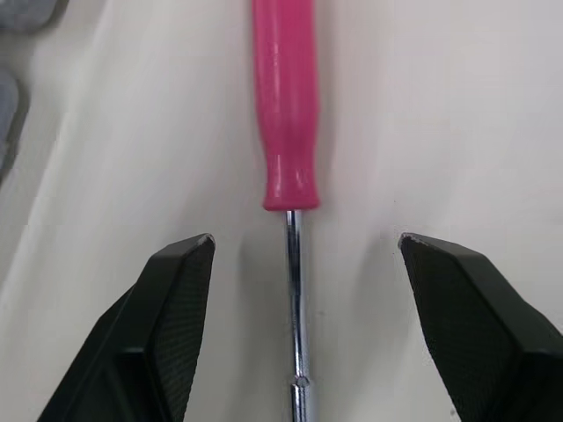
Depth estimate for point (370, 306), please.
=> 11.0 cm
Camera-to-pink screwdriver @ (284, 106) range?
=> 10.4 cm
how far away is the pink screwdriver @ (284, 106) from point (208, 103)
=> 2.9 cm
